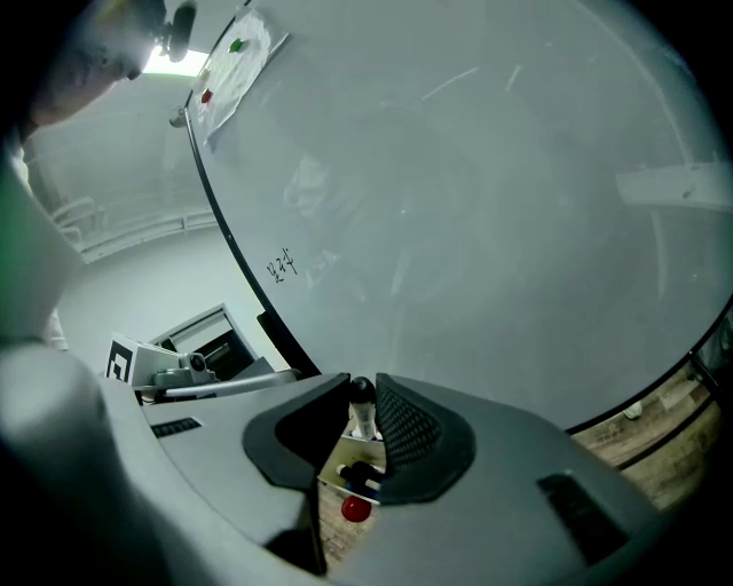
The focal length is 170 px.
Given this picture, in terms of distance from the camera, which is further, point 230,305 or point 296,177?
point 230,305

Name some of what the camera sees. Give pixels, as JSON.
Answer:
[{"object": "marker", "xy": [362, 411]}]

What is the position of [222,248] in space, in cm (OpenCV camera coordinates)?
(-183.8, -55.1, 182.5)

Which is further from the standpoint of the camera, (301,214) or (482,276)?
(301,214)

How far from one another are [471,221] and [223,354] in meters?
2.379

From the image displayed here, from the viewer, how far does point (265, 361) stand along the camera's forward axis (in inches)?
65.28

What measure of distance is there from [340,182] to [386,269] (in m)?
0.074

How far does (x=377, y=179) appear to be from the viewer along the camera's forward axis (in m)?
0.105

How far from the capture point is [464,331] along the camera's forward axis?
119 millimetres

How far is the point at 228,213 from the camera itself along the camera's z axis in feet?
0.613

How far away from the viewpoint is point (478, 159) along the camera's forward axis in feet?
0.250

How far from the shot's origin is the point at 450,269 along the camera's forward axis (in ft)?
0.355

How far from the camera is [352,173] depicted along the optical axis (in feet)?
0.361

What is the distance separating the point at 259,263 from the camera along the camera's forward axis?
0.627ft

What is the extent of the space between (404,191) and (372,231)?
0.035 meters

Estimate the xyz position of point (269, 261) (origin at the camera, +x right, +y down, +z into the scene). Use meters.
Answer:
(-0.109, -0.034, 0.181)

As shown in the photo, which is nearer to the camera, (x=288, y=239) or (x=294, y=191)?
(x=294, y=191)

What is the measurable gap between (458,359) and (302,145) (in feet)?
0.729
